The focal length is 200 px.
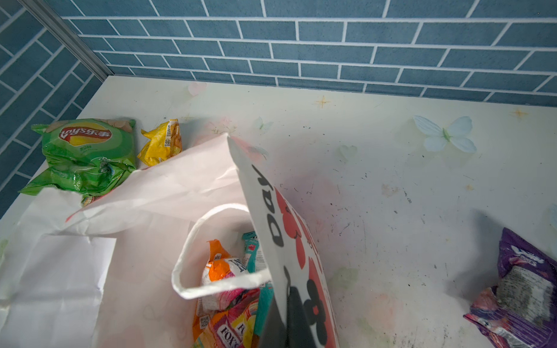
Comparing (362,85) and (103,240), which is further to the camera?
(362,85)

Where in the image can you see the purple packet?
[525, 293]

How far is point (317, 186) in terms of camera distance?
0.376m

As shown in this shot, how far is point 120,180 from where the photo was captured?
416 millimetres

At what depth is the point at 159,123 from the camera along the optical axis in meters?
0.509

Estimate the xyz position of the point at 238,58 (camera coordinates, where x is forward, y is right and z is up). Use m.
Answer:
(0.498, -0.094, 0.257)

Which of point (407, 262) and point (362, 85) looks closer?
point (407, 262)

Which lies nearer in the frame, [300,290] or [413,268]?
[300,290]

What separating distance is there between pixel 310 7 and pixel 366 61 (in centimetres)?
14.9

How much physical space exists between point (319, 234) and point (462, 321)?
0.218m

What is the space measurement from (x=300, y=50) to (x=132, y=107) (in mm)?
453

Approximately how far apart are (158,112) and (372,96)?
519 mm

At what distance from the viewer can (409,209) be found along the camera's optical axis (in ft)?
1.097

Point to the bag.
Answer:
[71, 275]

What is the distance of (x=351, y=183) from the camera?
1.211ft

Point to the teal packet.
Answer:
[251, 249]

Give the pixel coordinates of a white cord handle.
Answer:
(178,271)

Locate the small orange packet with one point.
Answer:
(221,264)

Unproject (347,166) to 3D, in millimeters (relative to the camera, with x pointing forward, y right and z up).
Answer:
(385, 134, 12)

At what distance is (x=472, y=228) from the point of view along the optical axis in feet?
1.006

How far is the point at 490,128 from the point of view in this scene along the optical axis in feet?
1.239

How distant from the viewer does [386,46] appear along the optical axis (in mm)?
389
